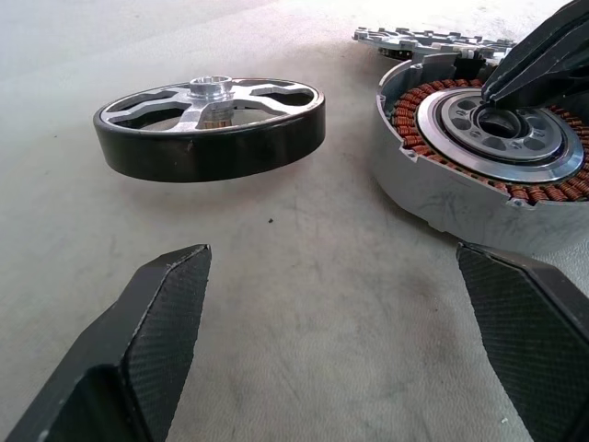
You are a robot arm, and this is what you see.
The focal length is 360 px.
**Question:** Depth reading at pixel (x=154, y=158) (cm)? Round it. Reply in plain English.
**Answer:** Along the camera's viewing axis, pixel (x=154, y=158) is 11 cm out.

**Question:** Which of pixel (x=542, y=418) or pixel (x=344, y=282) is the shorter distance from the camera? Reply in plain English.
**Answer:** Between pixel (x=542, y=418) and pixel (x=344, y=282), the lens is nearest to pixel (x=542, y=418).

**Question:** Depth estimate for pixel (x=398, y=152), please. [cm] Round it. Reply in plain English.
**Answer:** The distance between the lens and pixel (x=398, y=152) is 12 cm.

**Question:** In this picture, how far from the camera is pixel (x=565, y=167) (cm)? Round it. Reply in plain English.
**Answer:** The camera sees pixel (x=565, y=167) at a depth of 12 cm.

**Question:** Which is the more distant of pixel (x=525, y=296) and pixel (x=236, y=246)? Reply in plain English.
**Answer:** Between pixel (x=525, y=296) and pixel (x=236, y=246), the greater distance from the camera belongs to pixel (x=236, y=246).

